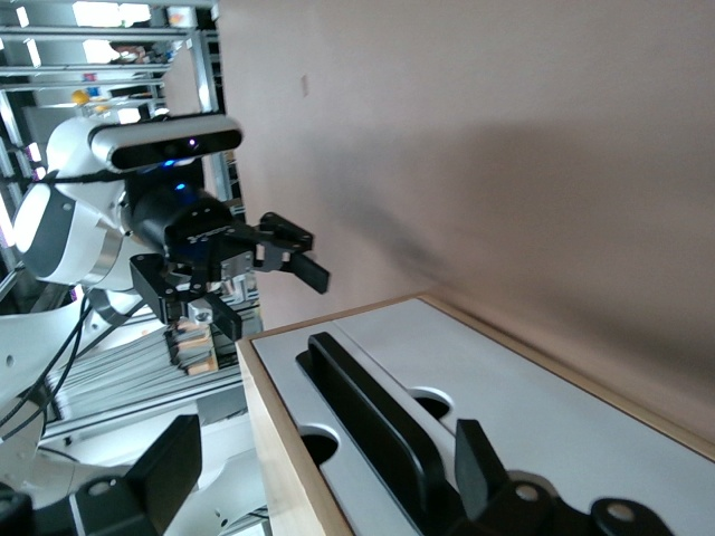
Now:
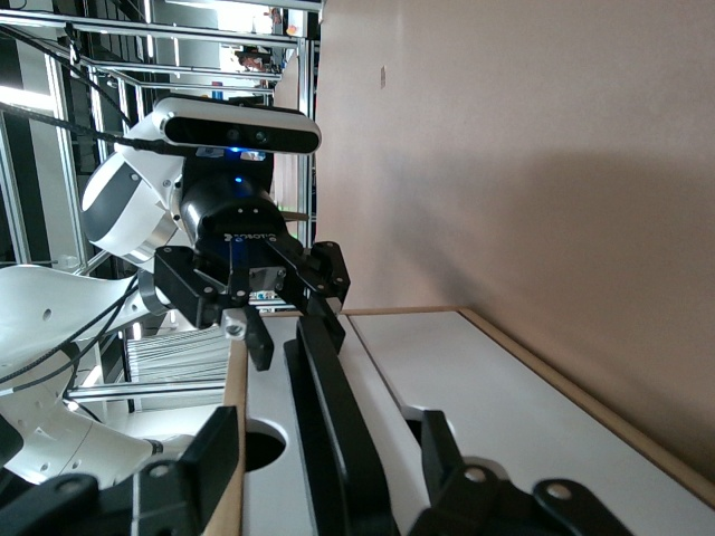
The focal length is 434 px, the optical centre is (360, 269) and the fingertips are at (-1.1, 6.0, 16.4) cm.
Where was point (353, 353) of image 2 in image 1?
[352, 352]
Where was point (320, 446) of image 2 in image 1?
[368, 437]
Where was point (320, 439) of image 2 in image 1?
[367, 431]
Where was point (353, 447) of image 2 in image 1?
[411, 435]
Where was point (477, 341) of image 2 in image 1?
[444, 323]
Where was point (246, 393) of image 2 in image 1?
[284, 404]
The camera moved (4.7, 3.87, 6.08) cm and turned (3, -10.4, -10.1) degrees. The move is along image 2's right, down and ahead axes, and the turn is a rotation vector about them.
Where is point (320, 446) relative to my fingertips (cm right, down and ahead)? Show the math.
In image 1: (368, 437)
Lens distortion: small
Corrected for the turn = (368, 437) rotated by (-3, 10.4, 10.1) degrees = (416, 472)
Parallax in x = 416 - 320 = 96 px
Pixels from centre = 416 - 360 = 56 px
Depth = (focal length * move right - pixels from centre * move ahead) / parallax = (434 * 4.7 - 56 * 6.08) / 96 = (2039.8 - 340.48) / 96 = 1699.32 / 96 = 17.7 cm
Right of the camera = (x - centre x) * depth / focal length = (320 - 360) * 17.7 / 434 = -1.6 cm
Down from the camera = (y - centre y) * depth / focal length = (446 - 269) * 17.7 / 434 = 7.2 cm
Offset = (right, down, depth) - fingertips = (-1.6, 7.2, 17.7) - (-1.1, 6.0, 16.4) = (-0.5, 1.2, 1.3) cm
Would closing now pinch that exact spot? maybe
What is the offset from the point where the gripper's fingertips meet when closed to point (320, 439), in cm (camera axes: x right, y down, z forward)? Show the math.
In image 1: (367, 431)
Lens distortion: small
Corrected for the turn = (367, 431) rotated by (-3, 10.4, 10.1) degrees = (416, 466)
Parallax in x = 416 - 320 = 96 px
Pixels from centre = 416 - 360 = 56 px
Depth = (focal length * move right - pixels from centre * move ahead) / parallax = (434 * 4.7 - 56 * 6.08) / 96 = (2039.8 - 340.48) / 96 = 1699.32 / 96 = 17.7 cm
Right of the camera = (x - centre x) * depth / focal length = (320 - 360) * 17.7 / 434 = -1.6 cm
Down from the camera = (y - centre y) * depth / focal length = (439 - 269) * 17.7 / 434 = 6.9 cm
Offset = (right, down, depth) - fingertips = (-1.6, 6.9, 17.7) - (-1.1, 6.0, 16.4) = (-0.5, 0.9, 1.3) cm
Would closing now pinch that exact spot? maybe
